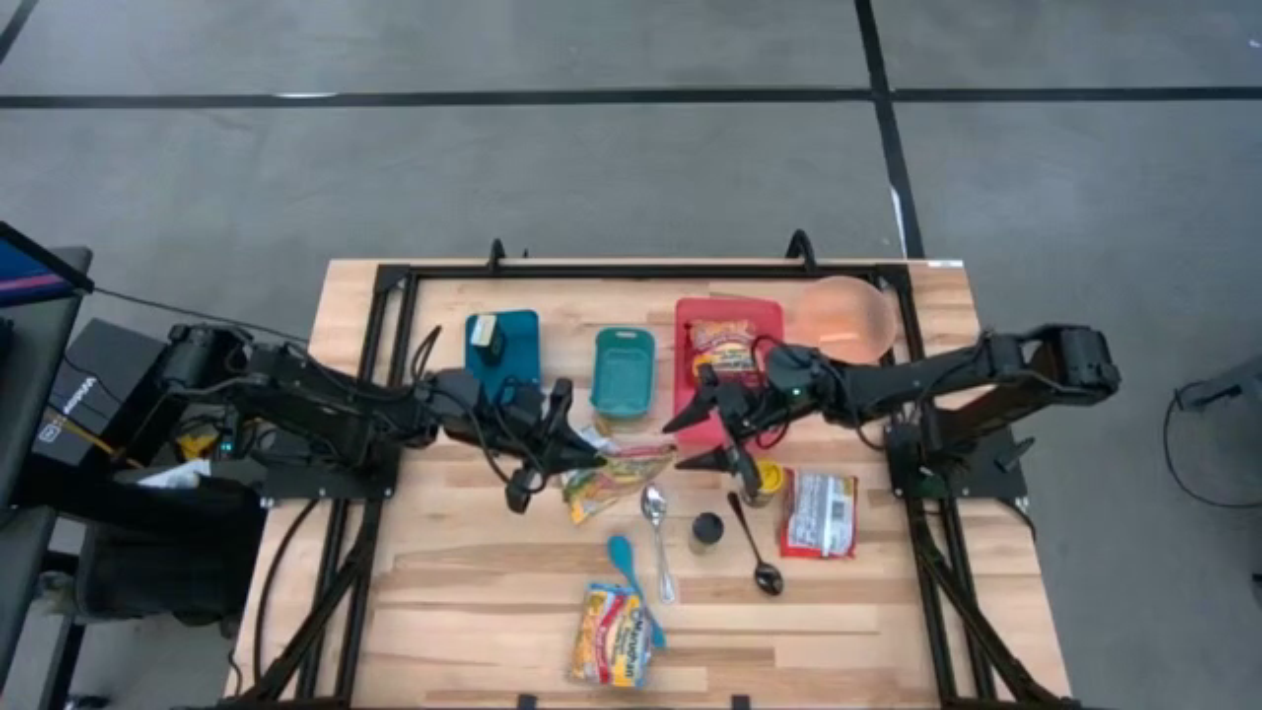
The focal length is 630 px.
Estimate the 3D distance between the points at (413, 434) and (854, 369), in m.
0.559
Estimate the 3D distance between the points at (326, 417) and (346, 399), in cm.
16.5
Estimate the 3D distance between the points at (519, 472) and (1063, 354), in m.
0.620
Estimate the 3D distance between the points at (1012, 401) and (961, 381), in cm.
10.8
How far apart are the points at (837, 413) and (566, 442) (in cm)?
33.8
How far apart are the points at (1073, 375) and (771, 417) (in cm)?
32.9
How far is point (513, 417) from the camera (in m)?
0.721
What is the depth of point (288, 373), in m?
0.699
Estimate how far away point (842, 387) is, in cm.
80.1
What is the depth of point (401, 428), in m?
0.766
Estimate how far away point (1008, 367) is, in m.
0.674
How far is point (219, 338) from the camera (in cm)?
70.7
